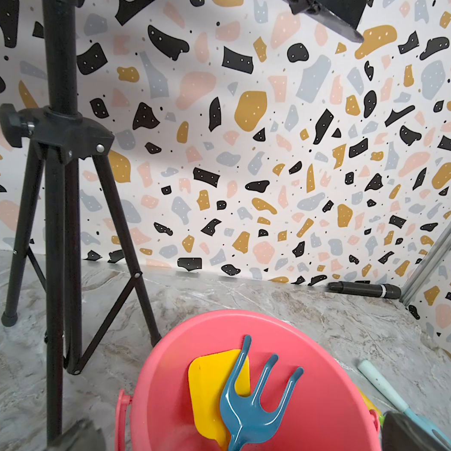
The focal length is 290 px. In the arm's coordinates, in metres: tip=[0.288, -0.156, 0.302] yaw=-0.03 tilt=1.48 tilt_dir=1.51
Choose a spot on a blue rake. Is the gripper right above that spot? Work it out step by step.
Blue rake: pixel (251, 406)
Spot straight below the gripper: below the image
Offset right in the image: about 0.069 m
Offset up in the image: about 0.135 m
Image right, in the arm's axes = (cos(yaw), sin(yaw)) = (cos(-0.03), sin(-0.03)) = (1.000, -0.030)
Image up, in the arm's axes = (-sin(yaw), cos(yaw)) = (0.030, 1.000)
Move = offset right * image right + offset up * image up = 0.069 * (1.000, -0.030) + 0.135 * (0.030, 1.000) = (0.073, 0.133) m
Target = tip + move = (0.288, -0.156) + (0.073, 0.133) = (0.361, -0.023) m
Distance to move = sqrt(0.073^2 + 0.133^2) = 0.152 m
Lined up (within 0.02 m)? 0.152 >= 0.02, so no
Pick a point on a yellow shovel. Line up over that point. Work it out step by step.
Yellow shovel: pixel (205, 391)
Spot straight below the gripper: below the image
Offset right in the image: about 0.019 m
Offset up in the image: about 0.143 m
Image right, in the arm's axes = (cos(yaw), sin(yaw)) = (cos(-0.03), sin(-0.03)) = (1.000, -0.030)
Image up, in the arm's axes = (-sin(yaw), cos(yaw)) = (0.030, 1.000)
Move = offset right * image right + offset up * image up = 0.019 * (1.000, -0.030) + 0.143 * (0.030, 1.000) = (0.023, 0.142) m
Target = tip + move = (0.288, -0.156) + (0.023, 0.142) = (0.311, -0.014) m
Distance to move = sqrt(0.023^2 + 0.142^2) = 0.144 m
Lined up before moving (within 0.02 m)? 0.144 >= 0.02, so no
